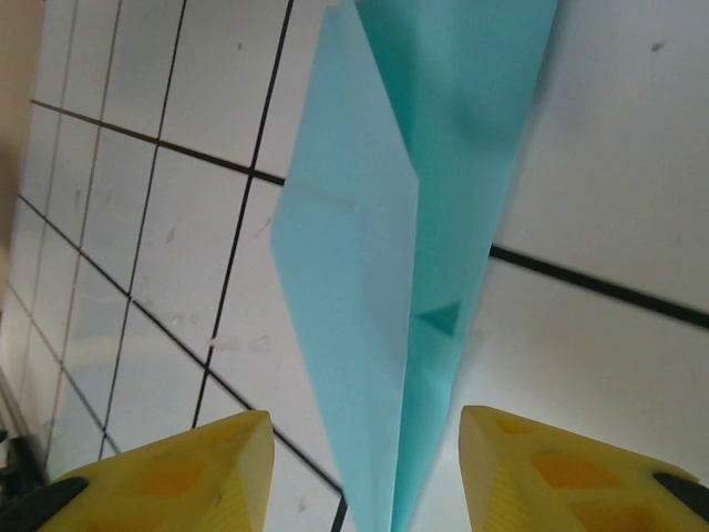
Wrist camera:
<question>the depth at the point at column 422, row 375 (inches)? Roughly is fine. Answer in a sentence.</question>
<answer>It's 5 in away.</answer>
<question>I'd like to know the distance between the point at column 129, row 437 and the point at column 254, row 87. Measure in inches. Roughly is fine. Tell me briefly.</question>
<answer>Straight line: 9 in.</answer>
<question>Judging by depth only, is the point at column 137, row 377 nearer to the viewer than the point at column 300, row 90?</question>
<answer>No.</answer>
<question>Give the depth of the point at column 129, row 437 relative to the camera. Measure in inches. Roughly is fine. Tell me briefly.</question>
<answer>11 in or so.</answer>
<question>What's the camera depth reading for the point at column 254, row 87 (inches)? Roughly is fine. Tell me briefly.</question>
<answer>Depth: 8 in.</answer>
<question>Compare the depth of the point at column 60, row 350 and the point at column 627, row 292; which is closer to the camera? Answer in a sentence.</question>
<answer>It's the point at column 627, row 292.</answer>
<question>how far away is the point at column 627, row 292 from the point at column 300, row 90
Measure in inches. Roughly is fine. Tell me briefly.</question>
<answer>About 6 in.</answer>
